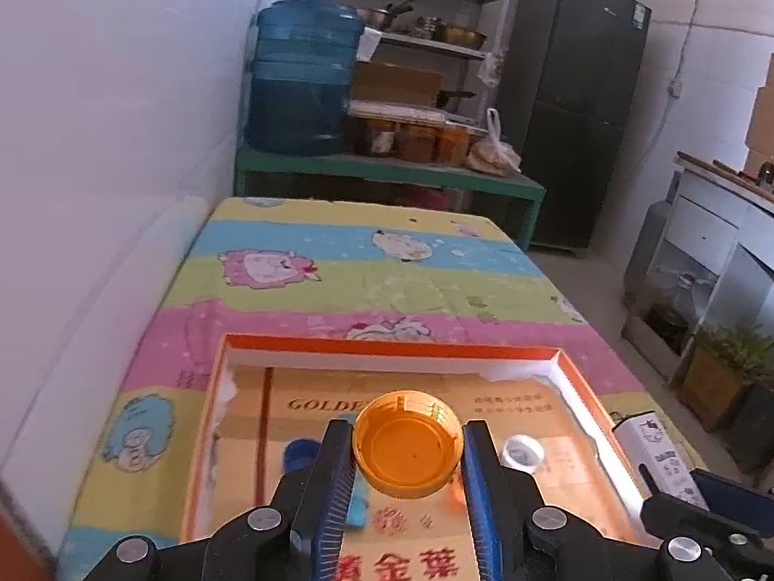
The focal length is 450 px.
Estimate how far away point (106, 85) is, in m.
0.225
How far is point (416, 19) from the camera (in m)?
1.948
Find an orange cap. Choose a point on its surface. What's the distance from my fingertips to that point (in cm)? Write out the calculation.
Where the fingertips would meet: pixel (411, 434), depth: about 13.1 cm
Orange cap: pixel (409, 437), depth: about 12.4 cm
Ahead = object depth - fingertip depth = 12.4 - 13.1 = -0.7 cm
Right of the fingertips: about 0.0 cm
Down from the fingertips: about -0.1 cm
Total distance = sqrt(ahead^2 + right^2 + down^2) = sqrt((-0.7)^2 + 0.0^2 + (-0.1)^2) = 0.7 cm
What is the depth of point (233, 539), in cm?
6.9
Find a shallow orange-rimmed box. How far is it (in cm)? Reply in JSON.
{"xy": [409, 574], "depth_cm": 22.7}
